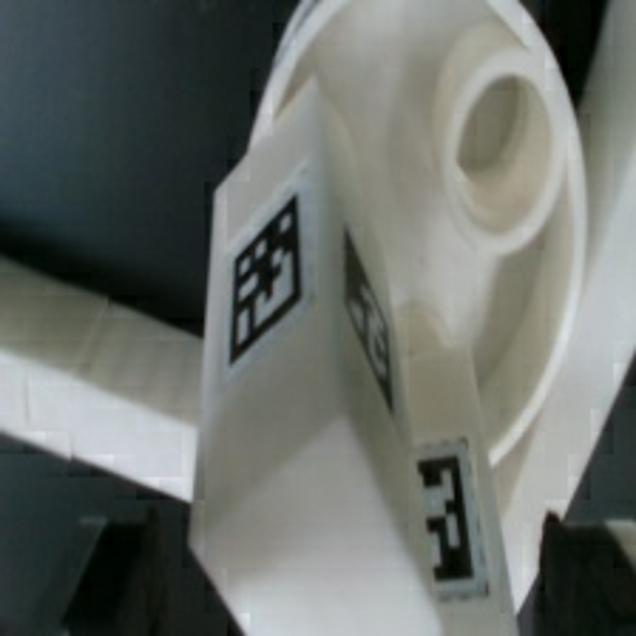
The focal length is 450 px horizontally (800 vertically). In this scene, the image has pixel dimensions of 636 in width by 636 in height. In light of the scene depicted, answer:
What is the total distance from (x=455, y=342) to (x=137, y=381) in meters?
0.112

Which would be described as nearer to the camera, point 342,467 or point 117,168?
point 342,467

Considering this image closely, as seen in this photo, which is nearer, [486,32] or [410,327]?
[486,32]

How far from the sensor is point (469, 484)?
0.118 m

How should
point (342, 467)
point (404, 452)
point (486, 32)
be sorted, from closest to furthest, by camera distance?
point (342, 467) → point (404, 452) → point (486, 32)

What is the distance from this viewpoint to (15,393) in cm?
15.2

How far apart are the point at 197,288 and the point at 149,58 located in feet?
0.161

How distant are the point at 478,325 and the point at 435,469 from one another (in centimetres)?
4.8

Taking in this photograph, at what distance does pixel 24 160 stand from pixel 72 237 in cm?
2.1

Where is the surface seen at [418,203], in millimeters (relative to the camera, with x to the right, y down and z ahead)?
(31, -20, 146)

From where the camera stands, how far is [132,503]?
0.678ft

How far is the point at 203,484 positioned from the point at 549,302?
11.0 centimetres

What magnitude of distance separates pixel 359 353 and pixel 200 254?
0.323ft

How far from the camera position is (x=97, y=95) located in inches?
5.99

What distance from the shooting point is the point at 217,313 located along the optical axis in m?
0.106

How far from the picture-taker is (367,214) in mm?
124

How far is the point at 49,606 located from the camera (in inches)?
2.58

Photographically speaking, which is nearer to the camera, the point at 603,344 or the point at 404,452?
the point at 404,452

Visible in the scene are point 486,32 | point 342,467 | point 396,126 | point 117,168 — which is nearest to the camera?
point 342,467

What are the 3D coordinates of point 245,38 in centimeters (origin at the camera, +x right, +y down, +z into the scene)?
(-2.5, -5.0, 14.4)

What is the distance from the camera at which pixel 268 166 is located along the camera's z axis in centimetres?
11.4

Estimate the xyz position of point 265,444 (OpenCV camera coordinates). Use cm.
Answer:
(-1.0, 1.3, 8.0)

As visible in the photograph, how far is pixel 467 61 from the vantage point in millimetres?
120
